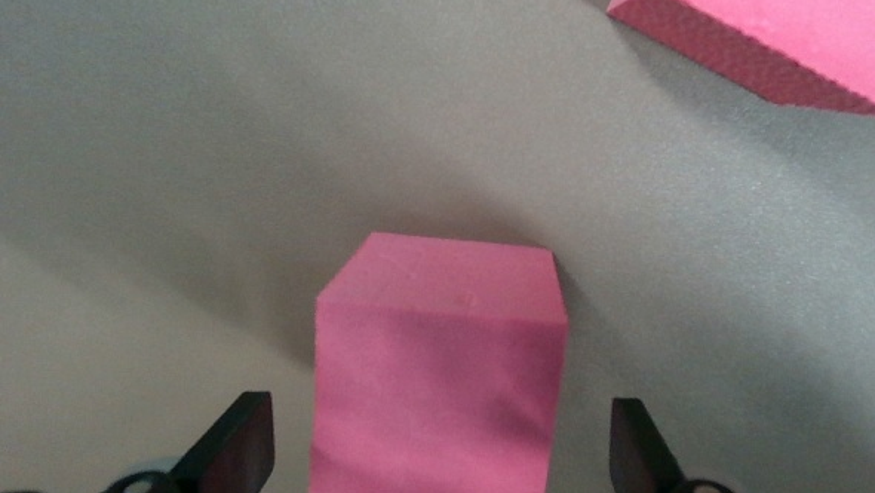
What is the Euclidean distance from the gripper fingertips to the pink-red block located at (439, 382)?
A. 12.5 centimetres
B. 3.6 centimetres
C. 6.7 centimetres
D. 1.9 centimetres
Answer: B
